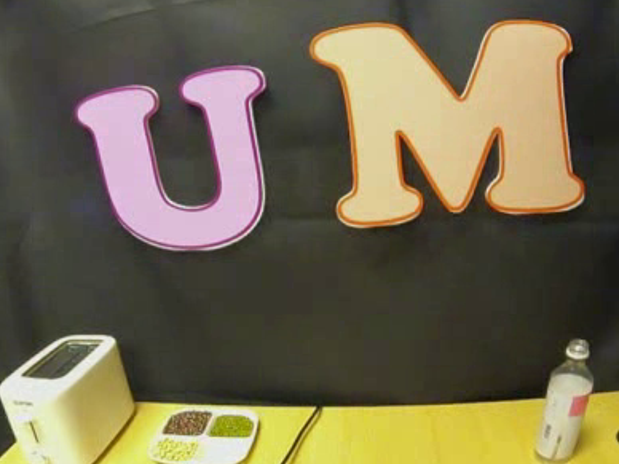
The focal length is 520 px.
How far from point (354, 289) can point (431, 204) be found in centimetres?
16.7

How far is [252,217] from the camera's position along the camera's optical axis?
0.684 m

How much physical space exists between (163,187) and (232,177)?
0.101m

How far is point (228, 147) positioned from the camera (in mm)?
659

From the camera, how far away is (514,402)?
726 mm

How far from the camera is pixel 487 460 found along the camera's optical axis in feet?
1.948

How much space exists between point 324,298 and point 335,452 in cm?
24.3

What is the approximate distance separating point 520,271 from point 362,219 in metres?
0.238

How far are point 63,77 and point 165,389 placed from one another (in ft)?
1.938

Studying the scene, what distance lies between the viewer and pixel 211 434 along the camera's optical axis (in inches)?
26.99

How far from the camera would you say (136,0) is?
0.616m

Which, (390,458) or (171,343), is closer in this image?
(390,458)

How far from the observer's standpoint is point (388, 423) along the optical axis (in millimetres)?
707

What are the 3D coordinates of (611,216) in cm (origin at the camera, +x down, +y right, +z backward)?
(-4.4, 42.9, -63.2)

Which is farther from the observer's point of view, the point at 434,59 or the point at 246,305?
the point at 246,305

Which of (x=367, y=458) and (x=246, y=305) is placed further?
(x=246, y=305)

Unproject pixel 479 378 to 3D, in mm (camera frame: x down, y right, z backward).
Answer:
(239, 267, -719)

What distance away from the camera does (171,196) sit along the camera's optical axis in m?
0.689

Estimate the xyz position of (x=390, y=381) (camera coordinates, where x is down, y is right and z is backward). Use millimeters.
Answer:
(249, 127, -730)

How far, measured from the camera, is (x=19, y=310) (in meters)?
0.762

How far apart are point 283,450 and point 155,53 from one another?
25.56 inches
